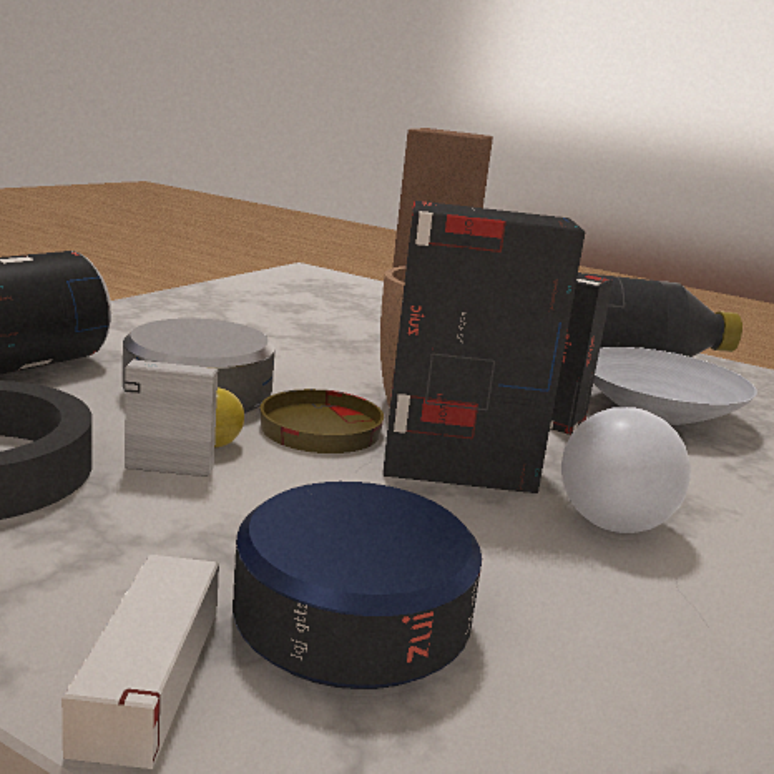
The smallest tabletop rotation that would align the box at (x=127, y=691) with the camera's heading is 1 deg.
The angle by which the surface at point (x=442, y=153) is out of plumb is 0 deg.
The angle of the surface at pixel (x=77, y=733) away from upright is 0 deg.
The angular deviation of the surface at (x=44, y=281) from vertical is 46 deg.
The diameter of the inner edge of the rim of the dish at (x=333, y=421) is 6.4 cm.
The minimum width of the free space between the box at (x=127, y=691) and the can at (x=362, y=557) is 0.5 cm.
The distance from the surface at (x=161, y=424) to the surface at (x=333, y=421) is 11.1 cm.
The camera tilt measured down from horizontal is 19 deg.
